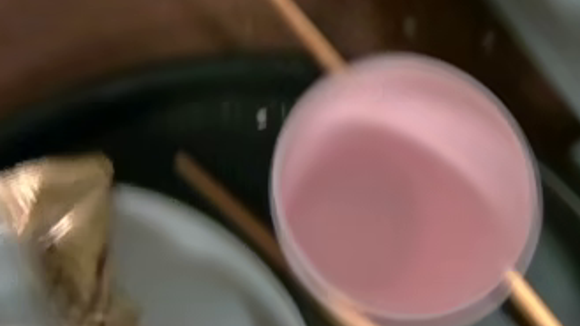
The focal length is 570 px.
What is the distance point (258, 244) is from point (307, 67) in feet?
0.252

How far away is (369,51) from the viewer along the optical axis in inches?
10.53

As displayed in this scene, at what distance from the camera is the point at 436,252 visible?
0.572 ft

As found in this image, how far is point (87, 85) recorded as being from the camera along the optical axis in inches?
9.37

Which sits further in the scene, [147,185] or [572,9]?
[147,185]

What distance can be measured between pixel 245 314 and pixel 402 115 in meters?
0.108

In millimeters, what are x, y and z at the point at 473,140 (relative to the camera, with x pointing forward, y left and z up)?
(177, -58, 7)

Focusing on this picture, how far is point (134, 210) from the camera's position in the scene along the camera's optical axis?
23.7cm

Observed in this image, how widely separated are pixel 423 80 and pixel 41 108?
0.480 ft

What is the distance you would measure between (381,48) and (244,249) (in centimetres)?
11.2

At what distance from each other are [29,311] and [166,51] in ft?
0.390

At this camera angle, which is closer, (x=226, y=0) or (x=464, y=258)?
(x=464, y=258)

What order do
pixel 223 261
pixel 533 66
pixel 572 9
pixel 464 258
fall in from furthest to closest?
pixel 533 66 → pixel 223 261 → pixel 572 9 → pixel 464 258

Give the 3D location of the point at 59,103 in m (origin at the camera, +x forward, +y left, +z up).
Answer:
(0.236, 0.086, 0.022)

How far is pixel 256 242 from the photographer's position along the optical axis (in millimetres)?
243

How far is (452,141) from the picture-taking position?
0.592 feet

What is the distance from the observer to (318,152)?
7.02 inches

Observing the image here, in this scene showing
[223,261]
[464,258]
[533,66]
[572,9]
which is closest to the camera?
[464,258]

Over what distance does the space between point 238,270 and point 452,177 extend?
0.100m

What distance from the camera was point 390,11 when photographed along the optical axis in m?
0.272

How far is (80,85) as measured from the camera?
0.246 m

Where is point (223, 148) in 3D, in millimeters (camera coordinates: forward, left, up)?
(251, 27, 6)
